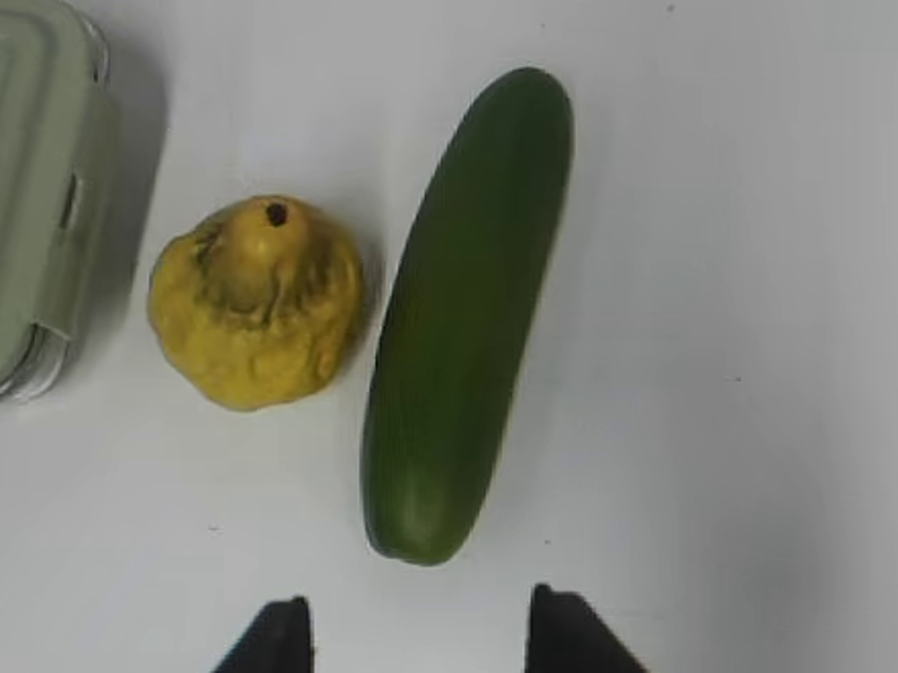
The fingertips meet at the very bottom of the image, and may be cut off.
**State whether the cucumber at pixel (x=470, y=306) appears left or right of the gripper. Reply in plain English.**
From the hand's current position, the cucumber at pixel (x=470, y=306) is to the right.

**Hey, is the pear at pixel (x=260, y=306) within 80 mm of your fingertips right now? Return a boolean.**
false

**How much more must the gripper move forward for its fingers to be level with the cucumber at pixel (x=470, y=306)? Reply in plain English.**
For the fingertips to be even with the cucumber at pixel (x=470, y=306), the arm must advance 207 mm.

